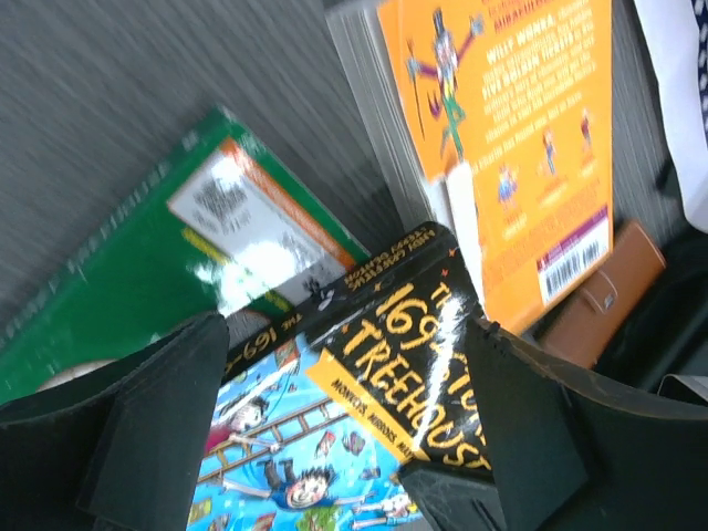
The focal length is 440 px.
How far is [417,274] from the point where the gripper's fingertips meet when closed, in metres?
0.030

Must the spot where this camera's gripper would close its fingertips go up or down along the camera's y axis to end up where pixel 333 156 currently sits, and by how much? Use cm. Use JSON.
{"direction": "up", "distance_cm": 6.3}

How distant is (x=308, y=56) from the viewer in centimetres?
15.3

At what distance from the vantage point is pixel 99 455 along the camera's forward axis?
7.2cm

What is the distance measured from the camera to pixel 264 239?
0.146 m

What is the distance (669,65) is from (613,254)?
112 mm

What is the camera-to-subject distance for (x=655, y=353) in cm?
31.8

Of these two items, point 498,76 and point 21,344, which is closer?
point 21,344

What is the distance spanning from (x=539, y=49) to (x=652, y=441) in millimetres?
172

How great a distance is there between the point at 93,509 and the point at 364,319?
0.319ft

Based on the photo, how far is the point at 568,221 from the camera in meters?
0.238

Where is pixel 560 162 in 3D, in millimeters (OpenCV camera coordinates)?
(102, -53, 215)

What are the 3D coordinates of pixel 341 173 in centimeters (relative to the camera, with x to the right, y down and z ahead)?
(-0.6, -3.9, 17.8)

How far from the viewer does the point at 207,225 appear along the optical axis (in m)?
0.136

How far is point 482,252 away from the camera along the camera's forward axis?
0.686ft

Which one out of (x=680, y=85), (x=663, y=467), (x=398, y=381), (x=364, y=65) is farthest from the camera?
(x=680, y=85)

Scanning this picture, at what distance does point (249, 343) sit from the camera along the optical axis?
0.516 ft

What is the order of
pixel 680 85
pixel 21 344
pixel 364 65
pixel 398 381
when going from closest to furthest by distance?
1. pixel 21 344
2. pixel 364 65
3. pixel 398 381
4. pixel 680 85

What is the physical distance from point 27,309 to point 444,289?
0.140 m

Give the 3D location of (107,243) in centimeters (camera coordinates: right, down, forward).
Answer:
(-7.3, -0.7, 12.7)

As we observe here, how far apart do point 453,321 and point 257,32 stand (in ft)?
0.403

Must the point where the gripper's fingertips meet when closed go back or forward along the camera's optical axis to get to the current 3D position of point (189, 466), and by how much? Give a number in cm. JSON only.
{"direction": "back", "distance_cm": 3.7}

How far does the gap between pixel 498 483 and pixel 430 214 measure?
10.1 centimetres

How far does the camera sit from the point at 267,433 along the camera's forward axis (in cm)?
16.1

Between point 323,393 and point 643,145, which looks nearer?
point 323,393

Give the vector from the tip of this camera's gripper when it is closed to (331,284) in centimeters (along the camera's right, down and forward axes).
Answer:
(-0.6, -1.2, 1.5)
